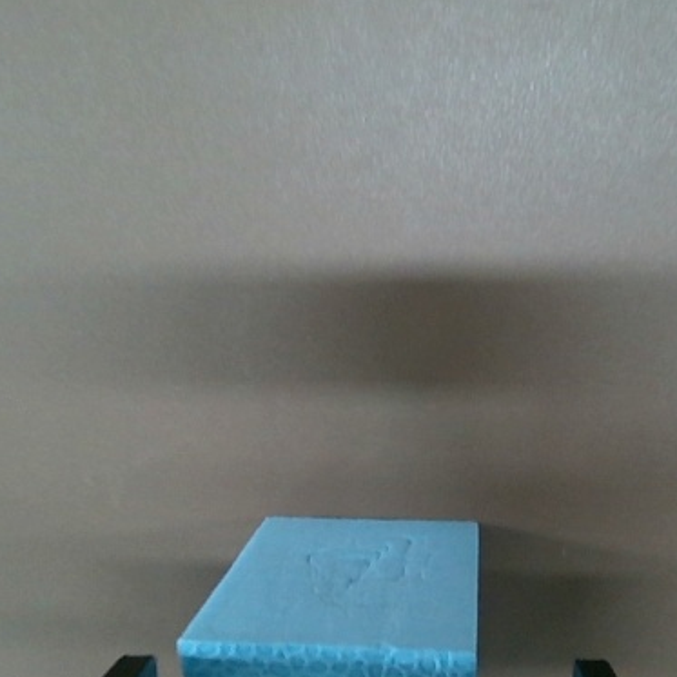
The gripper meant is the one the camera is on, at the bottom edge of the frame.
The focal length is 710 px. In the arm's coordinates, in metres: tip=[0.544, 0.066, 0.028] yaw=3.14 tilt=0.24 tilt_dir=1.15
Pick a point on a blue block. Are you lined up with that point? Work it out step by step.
Blue block: pixel (327, 657)
Spot straight below the gripper: (368, 673)
Offset right in the picture ≈ -0.002 m
Offset up in the picture ≈ 0.025 m
Picture right, in the arm's axes = (cos(yaw), sin(yaw)) = (cos(3.14), sin(3.14)) = (-1.000, 0.002)
Picture up, in the arm's axes = (-sin(yaw), cos(yaw)) = (-0.002, -1.000)
Move = offset right × picture right + offset up × picture up = -0.002 × (-1.000, 0.002) + 0.025 × (-0.002, -1.000) = (0.002, -0.025) m
Target = tip + move = (0.544, 0.066) + (0.002, -0.025) = (0.546, 0.041) m
Distance to move = √(0.002² + (-0.025)²) = 0.025 m
Lined up (within 0.02 m)? 0.025 ≥ 0.02, so no
